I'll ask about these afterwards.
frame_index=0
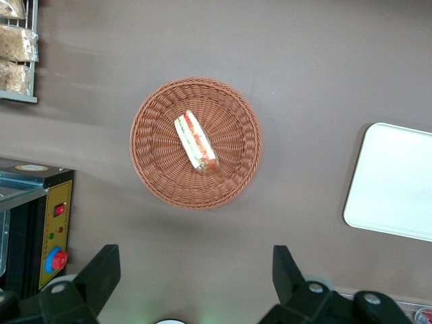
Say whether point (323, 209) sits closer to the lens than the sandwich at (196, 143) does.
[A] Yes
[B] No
[B] No
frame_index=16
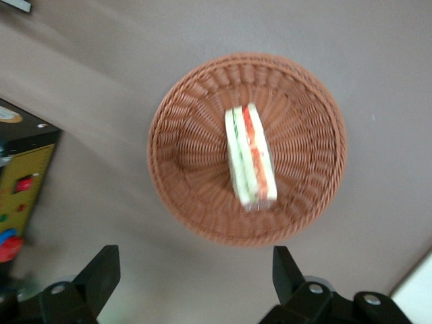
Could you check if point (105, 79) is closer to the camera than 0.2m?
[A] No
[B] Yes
[A] No
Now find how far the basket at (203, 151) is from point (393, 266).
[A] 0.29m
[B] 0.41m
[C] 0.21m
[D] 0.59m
[B] 0.41m
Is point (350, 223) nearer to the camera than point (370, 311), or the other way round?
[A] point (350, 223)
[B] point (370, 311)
[B] point (370, 311)
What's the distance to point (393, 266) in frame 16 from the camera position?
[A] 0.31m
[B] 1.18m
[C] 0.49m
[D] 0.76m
[C] 0.49m
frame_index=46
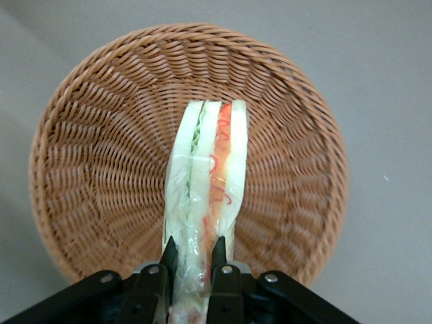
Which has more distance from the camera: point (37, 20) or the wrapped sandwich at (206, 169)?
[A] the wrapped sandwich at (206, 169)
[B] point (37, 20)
[B] point (37, 20)
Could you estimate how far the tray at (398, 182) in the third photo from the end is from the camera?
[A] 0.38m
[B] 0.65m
[B] 0.65m
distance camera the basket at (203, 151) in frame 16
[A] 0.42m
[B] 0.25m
[A] 0.42m
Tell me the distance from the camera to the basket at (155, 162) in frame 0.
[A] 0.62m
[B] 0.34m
[A] 0.62m
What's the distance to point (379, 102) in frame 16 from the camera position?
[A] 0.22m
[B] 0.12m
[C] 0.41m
[C] 0.41m
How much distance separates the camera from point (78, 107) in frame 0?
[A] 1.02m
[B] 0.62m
[B] 0.62m
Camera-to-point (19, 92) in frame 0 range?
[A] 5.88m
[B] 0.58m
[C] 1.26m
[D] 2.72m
[B] 0.58m
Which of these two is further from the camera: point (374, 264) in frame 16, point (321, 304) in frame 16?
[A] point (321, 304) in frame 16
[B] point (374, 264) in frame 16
[B] point (374, 264) in frame 16
